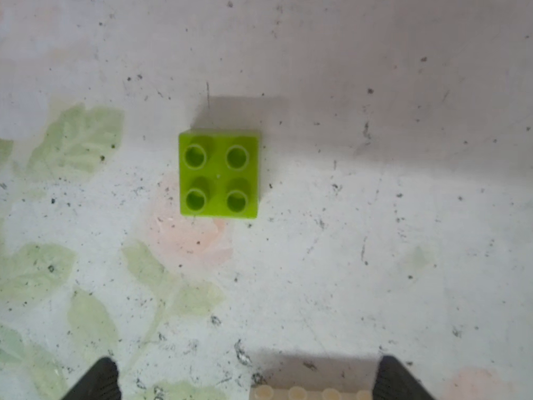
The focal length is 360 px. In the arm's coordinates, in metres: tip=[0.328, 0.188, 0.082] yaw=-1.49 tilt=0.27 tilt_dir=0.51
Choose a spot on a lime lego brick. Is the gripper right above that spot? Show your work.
Lime lego brick: pixel (218, 156)
Going straight down, the gripper lands at: (266, 251)
Offset right in the image ≈ -0.017 m
Offset up in the image ≈ 0.045 m
Image right, in the arm's axes = (cos(yaw), sin(yaw)) = (cos(-1.49), sin(-1.49)) = (0.081, -0.997)
Image up, in the arm's axes = (-sin(yaw), cos(yaw)) = (0.997, 0.081)
Move = offset right × image right + offset up × image up = -0.017 × (0.081, -0.997) + 0.045 × (0.997, 0.081) = (0.043, 0.021) m
Target = tip + move = (0.328, 0.188) + (0.043, 0.021) = (0.371, 0.209) m
Distance to move = √(0.043² + 0.021²) = 0.048 m
Lined up (within 0.02 m)? 0.048 ≥ 0.02, so no
